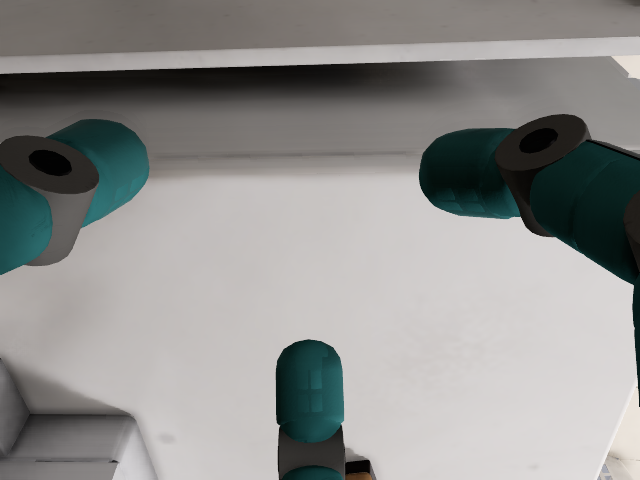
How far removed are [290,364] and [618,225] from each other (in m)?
0.110

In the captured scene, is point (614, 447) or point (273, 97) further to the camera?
point (614, 447)

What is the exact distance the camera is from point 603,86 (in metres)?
0.375

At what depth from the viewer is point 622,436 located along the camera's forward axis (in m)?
1.780

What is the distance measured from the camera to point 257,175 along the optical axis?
307mm

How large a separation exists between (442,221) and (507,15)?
0.352 feet

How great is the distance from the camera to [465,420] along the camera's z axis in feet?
1.374

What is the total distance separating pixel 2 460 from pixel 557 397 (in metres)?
0.386

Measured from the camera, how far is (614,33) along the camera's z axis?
0.250 metres

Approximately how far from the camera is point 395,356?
1.255ft

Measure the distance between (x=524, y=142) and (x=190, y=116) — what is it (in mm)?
276

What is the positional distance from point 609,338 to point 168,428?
31.6 cm

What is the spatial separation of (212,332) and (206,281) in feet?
0.142

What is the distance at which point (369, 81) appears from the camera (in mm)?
400

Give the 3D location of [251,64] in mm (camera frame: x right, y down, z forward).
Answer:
(-31, -78, 260)

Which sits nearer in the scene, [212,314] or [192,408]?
[212,314]

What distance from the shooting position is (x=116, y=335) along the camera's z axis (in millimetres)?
382

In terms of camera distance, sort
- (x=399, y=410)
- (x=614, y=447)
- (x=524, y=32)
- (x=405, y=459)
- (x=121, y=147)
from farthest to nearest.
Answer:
(x=614, y=447)
(x=405, y=459)
(x=399, y=410)
(x=524, y=32)
(x=121, y=147)

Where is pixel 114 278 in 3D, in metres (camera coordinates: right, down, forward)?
(-0.124, 0.023, 0.353)

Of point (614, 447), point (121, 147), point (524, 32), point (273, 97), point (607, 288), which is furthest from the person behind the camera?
point (614, 447)

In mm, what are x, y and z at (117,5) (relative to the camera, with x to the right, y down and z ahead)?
(-109, -126, 312)

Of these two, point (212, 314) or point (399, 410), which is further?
point (399, 410)

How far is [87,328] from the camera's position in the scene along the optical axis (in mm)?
380
